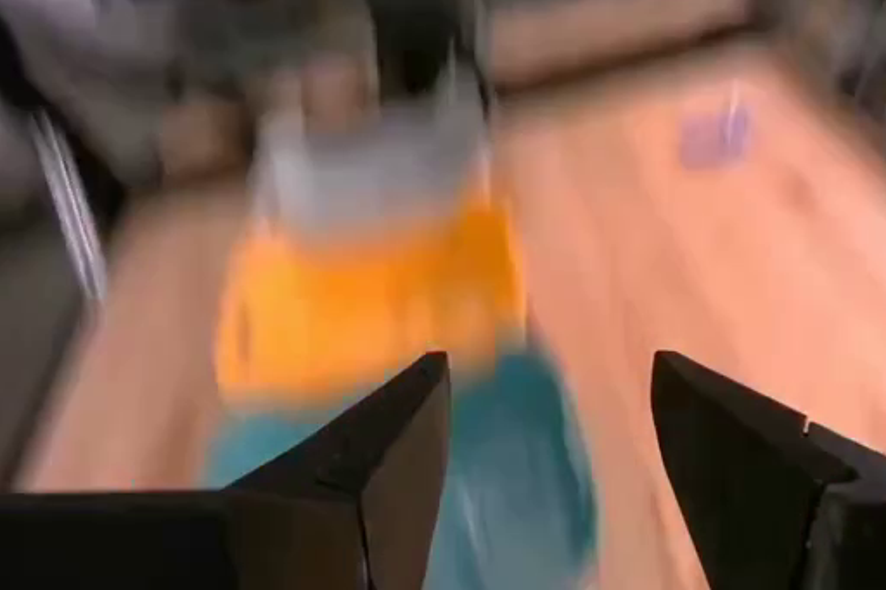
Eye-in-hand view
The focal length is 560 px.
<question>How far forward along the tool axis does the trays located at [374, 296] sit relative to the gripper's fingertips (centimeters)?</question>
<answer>32.4 centimeters</answer>
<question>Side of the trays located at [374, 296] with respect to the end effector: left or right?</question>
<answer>left</answer>
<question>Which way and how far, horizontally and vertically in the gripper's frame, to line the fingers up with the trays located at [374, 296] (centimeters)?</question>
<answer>left 11.8 centimeters, then down 11.9 centimeters</answer>
